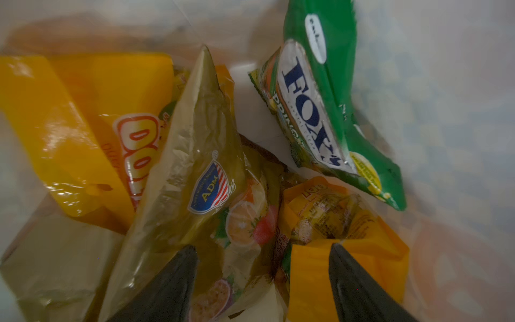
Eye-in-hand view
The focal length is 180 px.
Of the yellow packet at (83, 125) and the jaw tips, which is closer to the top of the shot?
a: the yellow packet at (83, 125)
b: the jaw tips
a
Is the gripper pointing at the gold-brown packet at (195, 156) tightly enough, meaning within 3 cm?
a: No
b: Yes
a
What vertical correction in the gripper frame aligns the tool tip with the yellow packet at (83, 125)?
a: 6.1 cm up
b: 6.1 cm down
a
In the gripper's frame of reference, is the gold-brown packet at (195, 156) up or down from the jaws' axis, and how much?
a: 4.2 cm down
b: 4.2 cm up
b
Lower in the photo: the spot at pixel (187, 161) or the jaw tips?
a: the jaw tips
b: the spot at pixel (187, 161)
a
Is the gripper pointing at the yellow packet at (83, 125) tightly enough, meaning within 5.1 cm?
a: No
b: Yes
a
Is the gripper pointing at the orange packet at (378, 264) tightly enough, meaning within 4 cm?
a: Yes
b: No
b
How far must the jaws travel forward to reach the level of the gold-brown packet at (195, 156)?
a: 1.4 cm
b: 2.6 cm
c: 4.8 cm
b
